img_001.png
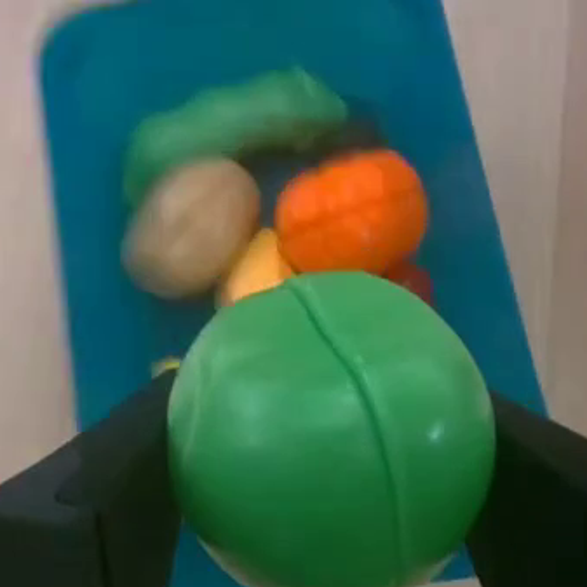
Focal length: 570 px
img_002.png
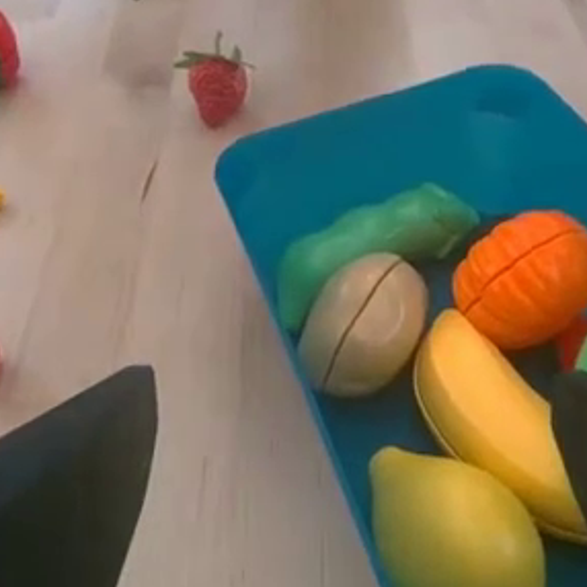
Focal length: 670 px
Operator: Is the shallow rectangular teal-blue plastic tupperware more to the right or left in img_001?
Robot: Left.
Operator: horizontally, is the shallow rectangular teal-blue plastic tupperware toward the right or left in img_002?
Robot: Right.
